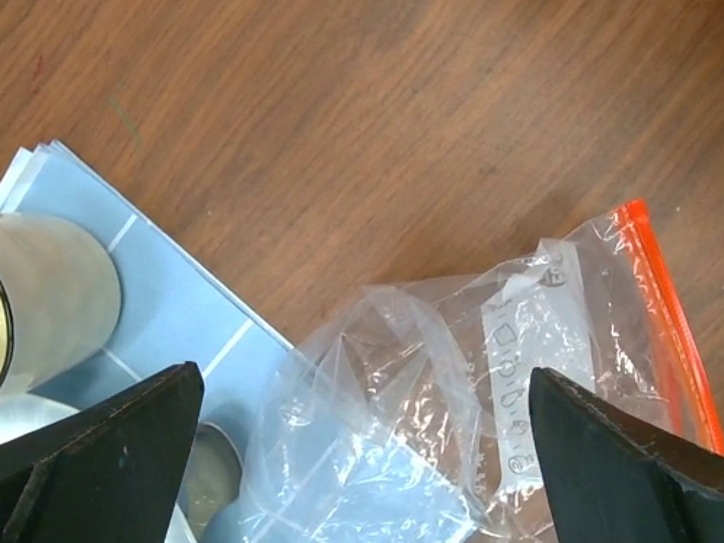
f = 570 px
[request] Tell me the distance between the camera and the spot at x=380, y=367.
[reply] 297 mm
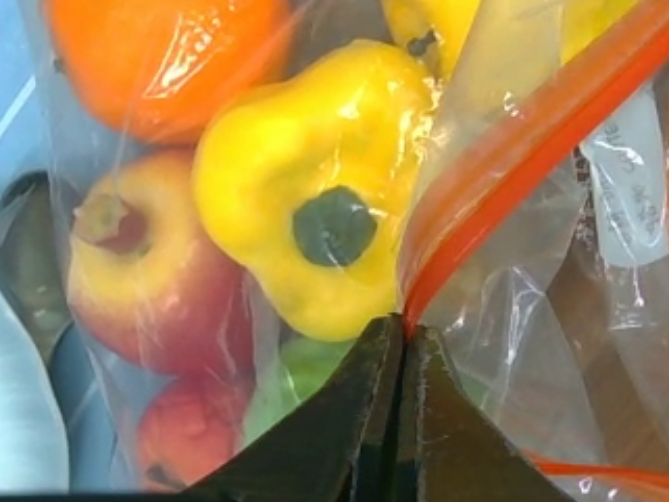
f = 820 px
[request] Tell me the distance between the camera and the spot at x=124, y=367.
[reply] 272 mm
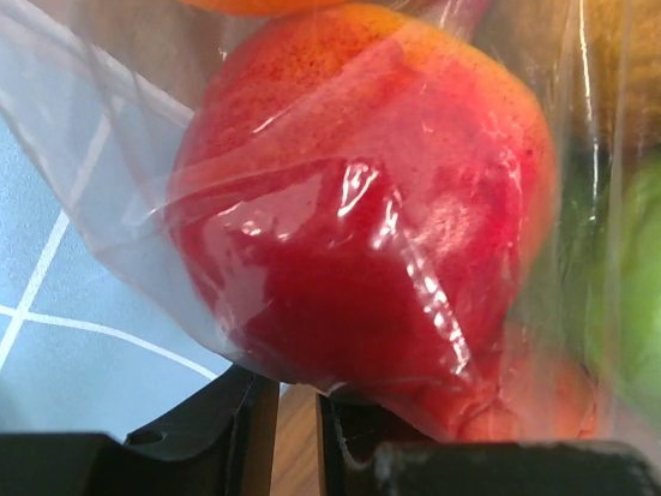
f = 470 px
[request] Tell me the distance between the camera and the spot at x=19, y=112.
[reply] 116 mm
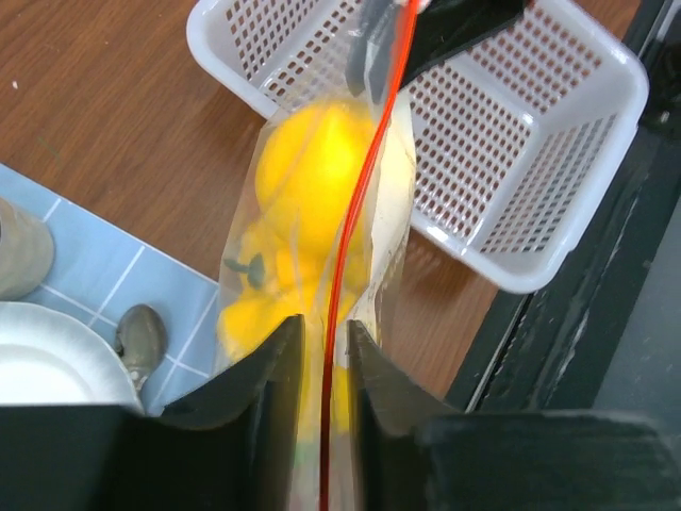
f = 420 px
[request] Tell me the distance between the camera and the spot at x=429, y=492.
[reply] 30 mm
